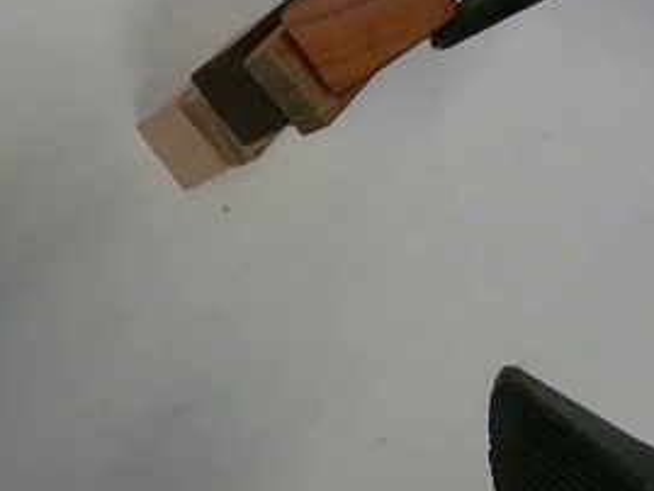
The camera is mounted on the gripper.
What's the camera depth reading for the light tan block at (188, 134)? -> 32.7 cm
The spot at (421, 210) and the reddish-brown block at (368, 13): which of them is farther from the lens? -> The spot at (421, 210)
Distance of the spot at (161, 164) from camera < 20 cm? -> No
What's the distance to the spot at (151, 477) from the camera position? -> 32.4 cm
